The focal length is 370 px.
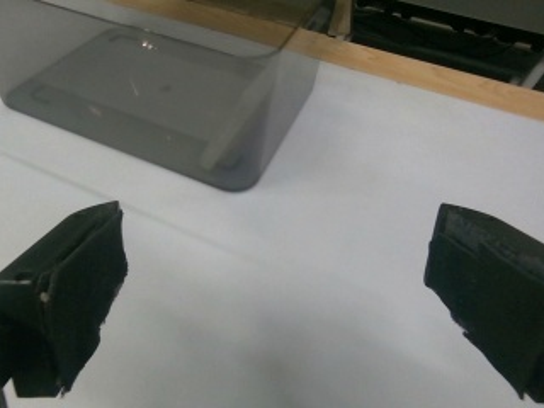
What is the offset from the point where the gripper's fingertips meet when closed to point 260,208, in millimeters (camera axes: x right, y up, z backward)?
(-6, 4, -132)

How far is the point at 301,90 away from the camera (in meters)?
0.284

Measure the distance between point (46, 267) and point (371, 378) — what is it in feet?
0.554

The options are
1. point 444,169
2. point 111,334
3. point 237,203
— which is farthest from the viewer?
point 444,169

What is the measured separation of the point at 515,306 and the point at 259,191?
0.192 meters

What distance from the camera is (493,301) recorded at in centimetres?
7.7

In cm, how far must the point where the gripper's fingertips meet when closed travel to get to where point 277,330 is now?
10.0

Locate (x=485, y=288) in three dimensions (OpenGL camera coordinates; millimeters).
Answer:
(43, -17, -79)

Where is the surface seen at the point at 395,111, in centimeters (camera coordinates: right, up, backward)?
(10.7, 8.2, -33.6)

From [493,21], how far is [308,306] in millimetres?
1715

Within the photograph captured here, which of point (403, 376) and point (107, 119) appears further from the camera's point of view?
point (107, 119)

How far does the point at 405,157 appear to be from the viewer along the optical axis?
0.972 ft

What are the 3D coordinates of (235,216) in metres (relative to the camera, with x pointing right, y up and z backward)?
(-0.024, -0.008, -0.237)

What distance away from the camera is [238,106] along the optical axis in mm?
195

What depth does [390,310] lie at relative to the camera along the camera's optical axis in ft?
0.689

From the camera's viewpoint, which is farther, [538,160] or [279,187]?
[538,160]

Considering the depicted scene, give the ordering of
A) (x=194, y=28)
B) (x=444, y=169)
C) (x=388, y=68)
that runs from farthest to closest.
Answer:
(x=388, y=68) > (x=194, y=28) > (x=444, y=169)

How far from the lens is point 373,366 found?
0.189 m

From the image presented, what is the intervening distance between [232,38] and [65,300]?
1.232 ft

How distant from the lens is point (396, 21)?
1.975 meters

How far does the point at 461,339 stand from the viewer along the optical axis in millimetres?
205

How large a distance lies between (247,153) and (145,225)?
0.077 meters

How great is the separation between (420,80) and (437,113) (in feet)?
0.300

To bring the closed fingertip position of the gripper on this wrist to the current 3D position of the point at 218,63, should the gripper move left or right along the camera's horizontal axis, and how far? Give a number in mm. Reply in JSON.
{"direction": "left", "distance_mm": 24}

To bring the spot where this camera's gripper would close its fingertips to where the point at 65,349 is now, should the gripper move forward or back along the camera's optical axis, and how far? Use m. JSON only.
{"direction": "back", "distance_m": 0.049}

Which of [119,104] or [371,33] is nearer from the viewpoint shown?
[119,104]

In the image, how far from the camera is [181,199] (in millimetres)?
240
